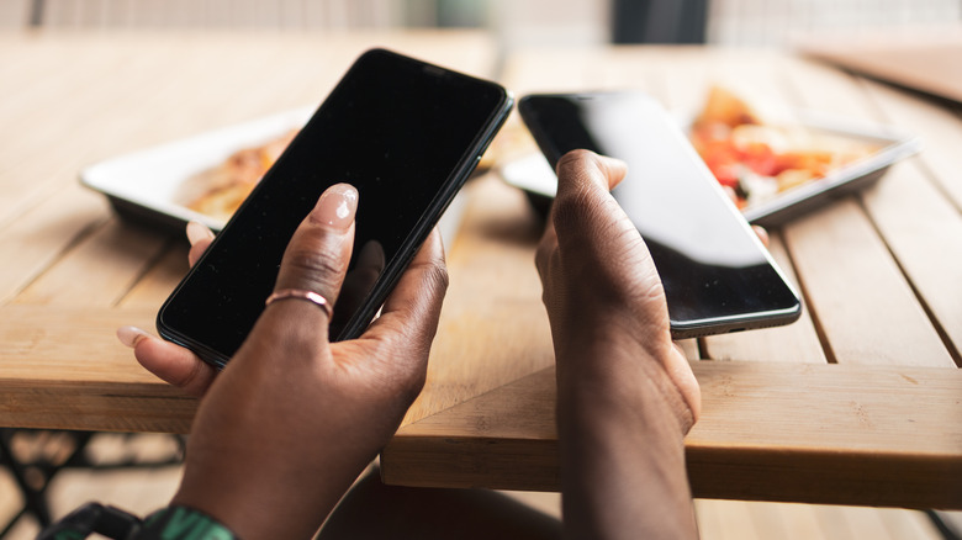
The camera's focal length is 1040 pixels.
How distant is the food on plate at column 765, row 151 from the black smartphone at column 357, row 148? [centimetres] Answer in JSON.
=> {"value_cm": 22.8}
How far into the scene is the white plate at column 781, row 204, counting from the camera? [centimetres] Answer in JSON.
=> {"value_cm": 48.3}
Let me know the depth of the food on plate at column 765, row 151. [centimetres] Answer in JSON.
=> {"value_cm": 53.7}
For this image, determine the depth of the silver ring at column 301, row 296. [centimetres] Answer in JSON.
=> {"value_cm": 34.0}
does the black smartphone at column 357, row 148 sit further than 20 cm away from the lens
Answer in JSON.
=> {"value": true}
